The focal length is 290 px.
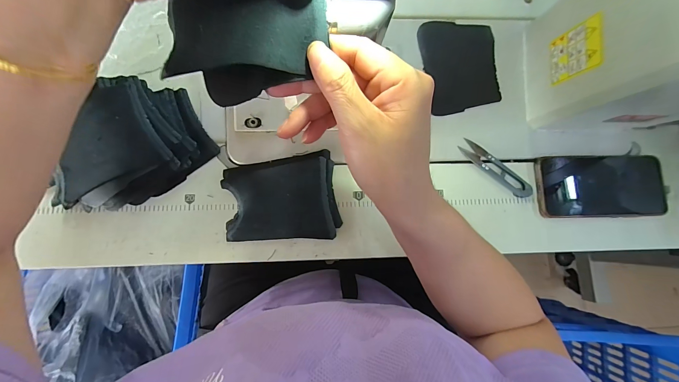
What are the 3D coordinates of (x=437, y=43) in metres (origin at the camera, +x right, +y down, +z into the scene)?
(0.124, -0.186, 0.369)

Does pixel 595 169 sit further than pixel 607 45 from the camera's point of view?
Yes

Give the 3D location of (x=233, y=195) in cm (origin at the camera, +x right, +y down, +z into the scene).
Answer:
(-12.5, 0.5, 34.4)

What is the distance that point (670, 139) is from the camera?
1.238ft

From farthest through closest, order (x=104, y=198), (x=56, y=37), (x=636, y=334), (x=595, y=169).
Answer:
(x=636, y=334), (x=595, y=169), (x=104, y=198), (x=56, y=37)

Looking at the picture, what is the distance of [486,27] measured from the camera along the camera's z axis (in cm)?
36.7

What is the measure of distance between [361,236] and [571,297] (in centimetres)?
114.9

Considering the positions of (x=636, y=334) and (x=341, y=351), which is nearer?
(x=341, y=351)

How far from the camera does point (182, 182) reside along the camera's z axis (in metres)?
0.346

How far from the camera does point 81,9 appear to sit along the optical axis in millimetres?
145

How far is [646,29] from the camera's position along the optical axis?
23.1 cm

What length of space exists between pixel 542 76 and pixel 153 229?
484 millimetres

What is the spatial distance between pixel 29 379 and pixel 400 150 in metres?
0.254

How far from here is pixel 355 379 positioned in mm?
188

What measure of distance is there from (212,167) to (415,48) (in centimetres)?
28.8

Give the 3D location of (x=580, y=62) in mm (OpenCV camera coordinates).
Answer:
(240, -127, 291)

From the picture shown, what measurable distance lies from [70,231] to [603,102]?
570 mm

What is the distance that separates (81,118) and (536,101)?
1.660 feet

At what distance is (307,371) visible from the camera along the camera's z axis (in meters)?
0.186

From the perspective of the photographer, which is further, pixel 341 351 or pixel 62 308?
pixel 62 308

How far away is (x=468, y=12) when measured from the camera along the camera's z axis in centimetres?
36.9

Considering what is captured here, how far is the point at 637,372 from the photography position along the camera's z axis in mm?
623

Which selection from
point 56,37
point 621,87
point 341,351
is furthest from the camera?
point 621,87
